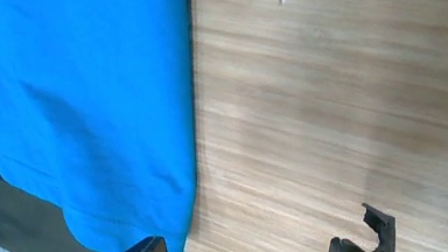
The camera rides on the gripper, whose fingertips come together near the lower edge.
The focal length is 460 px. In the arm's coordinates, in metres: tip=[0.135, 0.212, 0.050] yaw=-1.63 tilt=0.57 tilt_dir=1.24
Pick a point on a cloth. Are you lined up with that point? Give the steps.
Cloth: at (37, 25)
Where the gripper would land: (301, 178)
Error right in the image ≈ -0.119 m
Error up in the image ≈ 0.038 m
Image right, in the arm's axes = (cos(yaw), sin(yaw)) = (cos(-1.63), sin(-1.63)) = (-0.059, -0.998)
Image up, in the arm's axes = (-sin(yaw), cos(yaw)) = (0.998, -0.059)
Move = error right * image right + error up * image up = -0.119 * (-0.059, -0.998) + 0.038 * (0.998, -0.059) = (0.045, 0.117) m
New position = tip + move = (0.135, 0.212) + (0.045, 0.117) = (0.180, 0.329) m
Distance to move = sqrt(0.045^2 + 0.117^2) = 0.125 m
Lined up (within 0.02 m)? 0.125 >= 0.02, so no
